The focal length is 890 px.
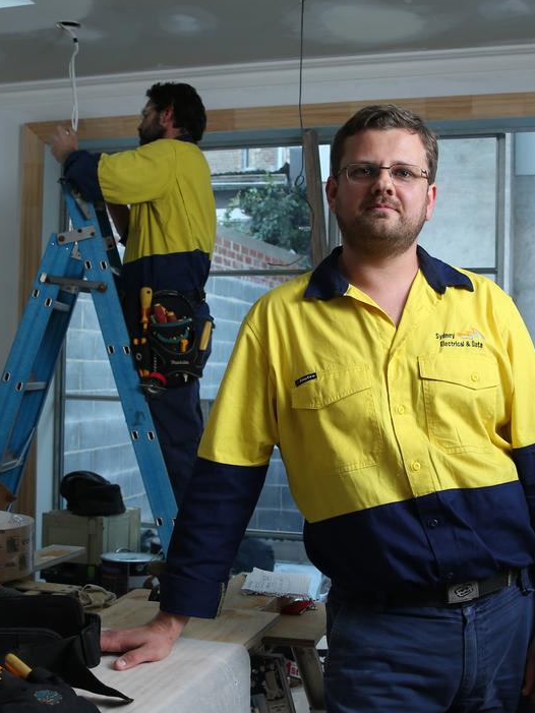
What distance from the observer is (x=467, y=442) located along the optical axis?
1.50 meters

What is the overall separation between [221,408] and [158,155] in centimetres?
198

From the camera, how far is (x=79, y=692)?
52.8 inches

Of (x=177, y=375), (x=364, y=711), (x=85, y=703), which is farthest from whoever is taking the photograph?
(x=177, y=375)

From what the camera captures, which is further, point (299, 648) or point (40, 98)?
point (40, 98)

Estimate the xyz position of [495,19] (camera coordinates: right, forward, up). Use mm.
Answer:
(906, 3559, 1335)

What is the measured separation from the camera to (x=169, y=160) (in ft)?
11.1

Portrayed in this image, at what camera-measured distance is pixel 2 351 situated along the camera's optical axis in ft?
14.9

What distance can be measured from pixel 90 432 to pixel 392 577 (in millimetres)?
3416

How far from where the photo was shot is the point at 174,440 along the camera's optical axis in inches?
132

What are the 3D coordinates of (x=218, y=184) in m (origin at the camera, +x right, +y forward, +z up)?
(-0.25, 4.44, 0.86)

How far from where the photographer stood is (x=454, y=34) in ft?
12.2

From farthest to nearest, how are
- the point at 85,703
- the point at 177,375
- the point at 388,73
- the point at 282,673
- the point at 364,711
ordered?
the point at 388,73, the point at 177,375, the point at 282,673, the point at 364,711, the point at 85,703

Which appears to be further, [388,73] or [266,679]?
[388,73]

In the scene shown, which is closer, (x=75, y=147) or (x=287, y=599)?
(x=287, y=599)

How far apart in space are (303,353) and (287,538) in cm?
295

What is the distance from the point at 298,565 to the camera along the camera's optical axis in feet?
14.6

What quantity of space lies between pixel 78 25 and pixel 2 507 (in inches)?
80.9

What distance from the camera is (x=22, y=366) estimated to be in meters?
3.26

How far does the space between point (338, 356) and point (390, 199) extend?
283mm

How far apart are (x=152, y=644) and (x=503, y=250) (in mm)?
2982

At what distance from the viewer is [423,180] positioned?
5.19 feet

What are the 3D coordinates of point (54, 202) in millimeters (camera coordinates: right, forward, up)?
(-1104, 4605, 795)
